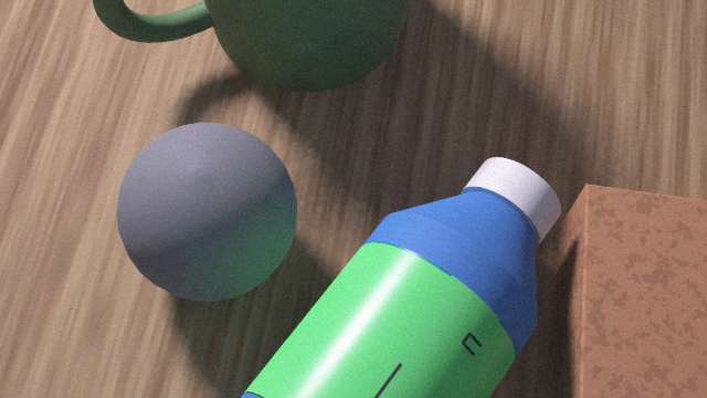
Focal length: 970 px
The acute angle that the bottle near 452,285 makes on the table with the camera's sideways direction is 53 degrees.
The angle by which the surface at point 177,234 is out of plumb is 53 degrees.
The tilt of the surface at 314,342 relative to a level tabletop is 41 degrees.
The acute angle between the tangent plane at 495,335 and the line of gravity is 45 degrees.
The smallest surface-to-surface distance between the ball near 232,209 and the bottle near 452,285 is 1.8 centimetres.
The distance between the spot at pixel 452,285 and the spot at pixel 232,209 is 6.7 centimetres.
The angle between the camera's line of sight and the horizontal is 65 degrees.
